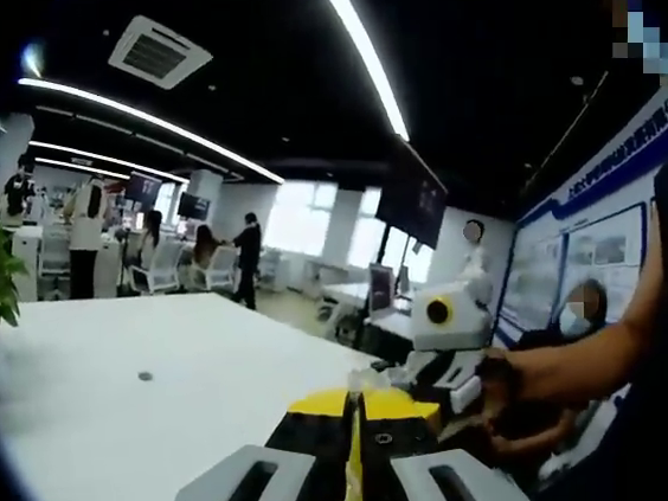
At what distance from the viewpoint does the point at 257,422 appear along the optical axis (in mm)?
395

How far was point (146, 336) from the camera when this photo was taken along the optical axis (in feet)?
1.845

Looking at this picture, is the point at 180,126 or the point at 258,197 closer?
the point at 180,126

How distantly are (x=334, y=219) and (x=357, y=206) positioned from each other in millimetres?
502

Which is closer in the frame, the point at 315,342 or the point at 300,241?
the point at 315,342

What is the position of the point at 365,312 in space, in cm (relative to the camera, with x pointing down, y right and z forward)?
(28.3, 14.3, 112.4)

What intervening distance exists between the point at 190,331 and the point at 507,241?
14.015ft

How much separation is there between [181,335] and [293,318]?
8.869ft

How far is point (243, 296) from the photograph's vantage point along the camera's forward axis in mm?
3311

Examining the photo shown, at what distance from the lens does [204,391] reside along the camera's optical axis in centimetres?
43.9

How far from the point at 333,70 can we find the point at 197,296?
2.312 meters

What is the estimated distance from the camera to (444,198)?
124.0 centimetres

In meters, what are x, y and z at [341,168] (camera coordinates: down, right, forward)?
(-1.388, 0.113, 4.105)

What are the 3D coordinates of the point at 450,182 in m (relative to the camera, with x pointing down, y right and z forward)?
(-1.072, 1.767, 3.472)

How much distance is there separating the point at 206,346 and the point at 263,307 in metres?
2.898

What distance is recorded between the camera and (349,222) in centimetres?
472.4

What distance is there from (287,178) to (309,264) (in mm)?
2075

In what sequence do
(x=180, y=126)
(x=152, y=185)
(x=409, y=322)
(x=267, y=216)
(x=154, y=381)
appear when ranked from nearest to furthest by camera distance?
(x=154, y=381) → (x=409, y=322) → (x=152, y=185) → (x=180, y=126) → (x=267, y=216)

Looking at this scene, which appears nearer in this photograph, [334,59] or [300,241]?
[334,59]

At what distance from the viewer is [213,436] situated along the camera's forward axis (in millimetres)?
315

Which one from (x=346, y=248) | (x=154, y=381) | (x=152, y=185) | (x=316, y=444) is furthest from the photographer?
(x=346, y=248)

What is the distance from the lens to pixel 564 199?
1684 millimetres

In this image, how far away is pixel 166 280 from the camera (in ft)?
7.275
